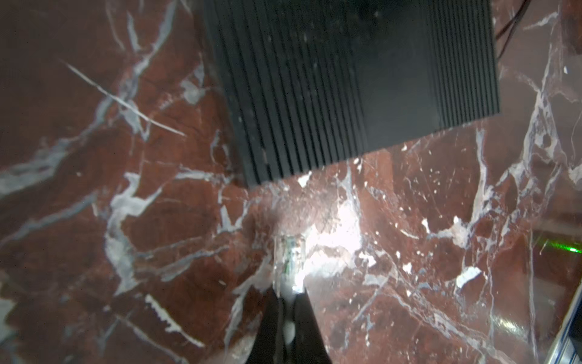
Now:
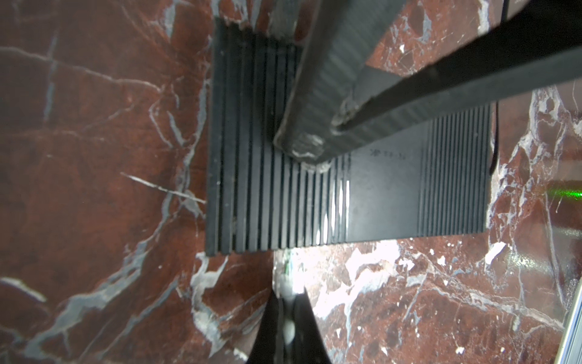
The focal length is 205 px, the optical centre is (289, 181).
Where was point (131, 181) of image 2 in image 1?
[67, 70]
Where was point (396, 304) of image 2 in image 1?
[349, 300]
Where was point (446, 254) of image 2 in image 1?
[414, 262]
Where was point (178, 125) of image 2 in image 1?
[136, 29]
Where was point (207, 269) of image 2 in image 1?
[135, 194]
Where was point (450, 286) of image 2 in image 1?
[413, 299]
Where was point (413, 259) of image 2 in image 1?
[376, 256]
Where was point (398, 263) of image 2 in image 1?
[358, 255]
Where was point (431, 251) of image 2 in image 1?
[397, 254]
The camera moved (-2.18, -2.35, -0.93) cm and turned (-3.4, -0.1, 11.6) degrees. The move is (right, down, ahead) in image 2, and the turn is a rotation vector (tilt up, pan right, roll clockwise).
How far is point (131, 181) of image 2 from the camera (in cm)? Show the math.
In image 1: (67, 70)
Lens distortion: small, but non-square pixels can throw off triangulation
Depth by eye ≈ 7.7 cm
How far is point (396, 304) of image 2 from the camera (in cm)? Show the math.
In image 1: (349, 300)
Lens distortion: small, but non-square pixels can throw off triangulation
Depth by eye ≈ 12.5 cm
